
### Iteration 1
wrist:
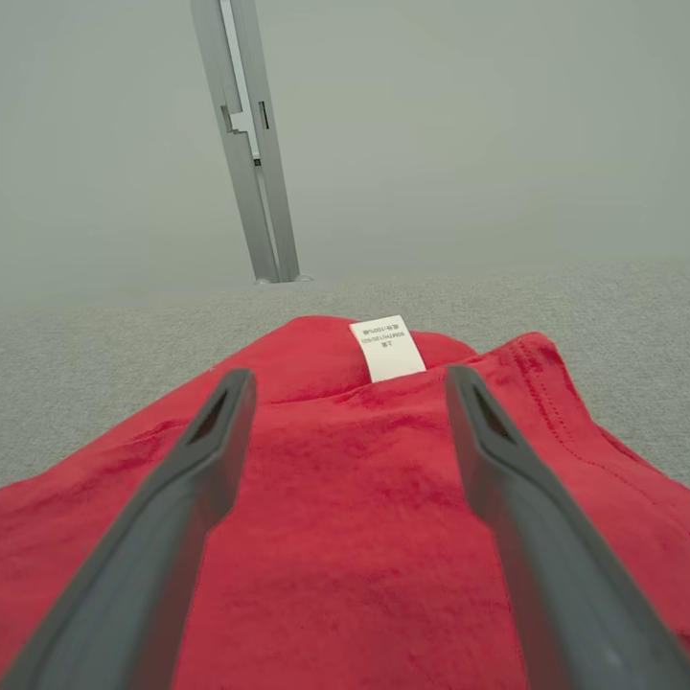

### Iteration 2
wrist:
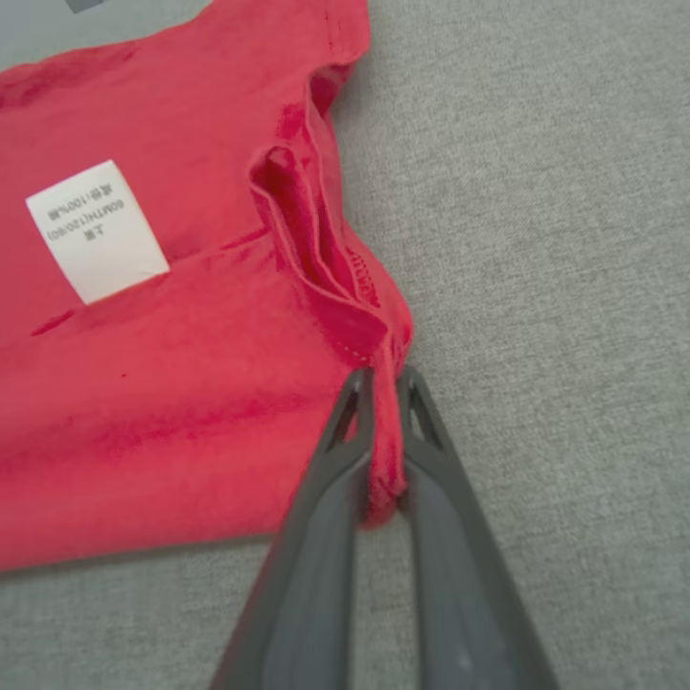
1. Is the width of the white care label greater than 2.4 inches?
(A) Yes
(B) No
B
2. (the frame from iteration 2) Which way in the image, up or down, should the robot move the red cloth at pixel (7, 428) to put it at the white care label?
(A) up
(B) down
A
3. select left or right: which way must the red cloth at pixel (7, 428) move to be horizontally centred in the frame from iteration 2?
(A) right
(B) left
A
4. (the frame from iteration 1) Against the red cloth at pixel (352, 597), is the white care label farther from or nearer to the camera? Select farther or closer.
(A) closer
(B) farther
B
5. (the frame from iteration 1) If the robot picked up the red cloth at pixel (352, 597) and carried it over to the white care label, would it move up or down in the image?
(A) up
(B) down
A
